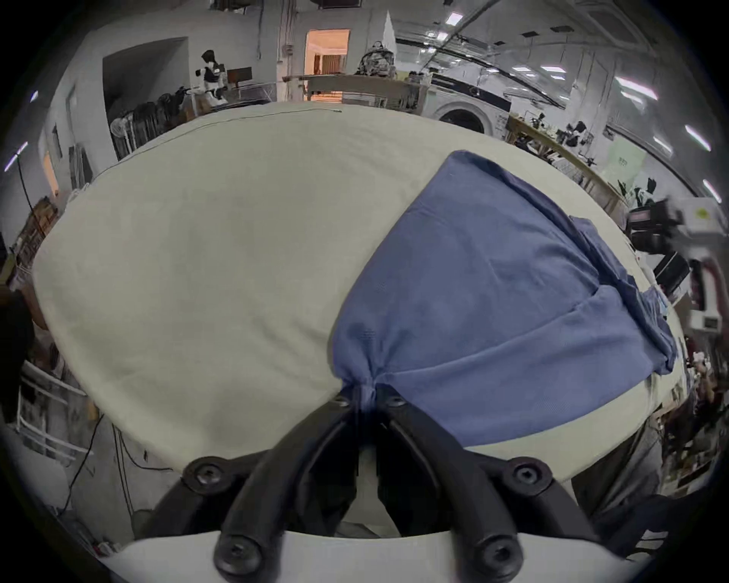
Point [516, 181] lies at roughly 11.1 inches from the camera.
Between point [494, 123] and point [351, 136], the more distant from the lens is point [494, 123].
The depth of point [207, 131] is 12.8 inches.
